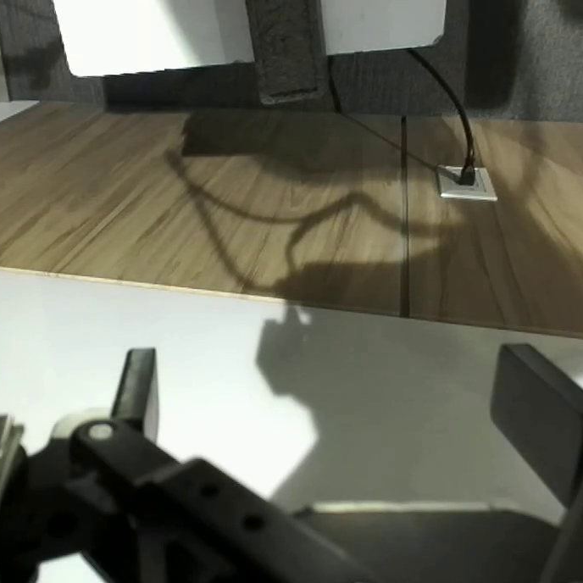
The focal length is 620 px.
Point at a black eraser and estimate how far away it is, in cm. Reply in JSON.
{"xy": [282, 51], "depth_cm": 44.2}
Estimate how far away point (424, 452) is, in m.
0.52
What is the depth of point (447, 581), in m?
0.08
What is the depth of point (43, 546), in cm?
11.4
